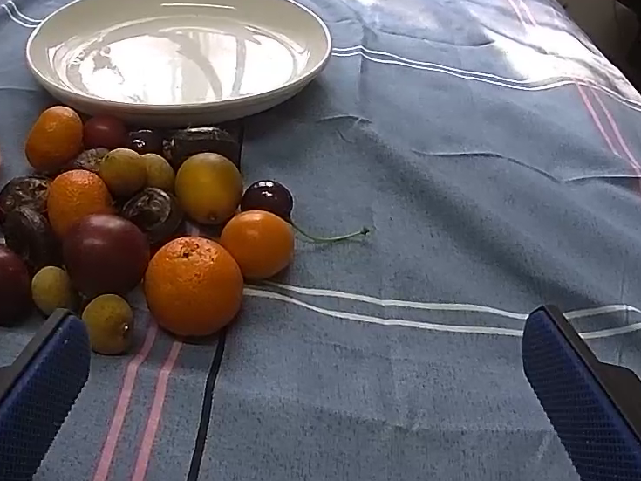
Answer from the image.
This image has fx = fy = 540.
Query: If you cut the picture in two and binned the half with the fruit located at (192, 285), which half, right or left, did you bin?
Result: left
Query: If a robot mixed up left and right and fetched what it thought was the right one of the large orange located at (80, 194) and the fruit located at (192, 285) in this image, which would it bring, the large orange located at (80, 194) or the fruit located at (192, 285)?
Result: the large orange
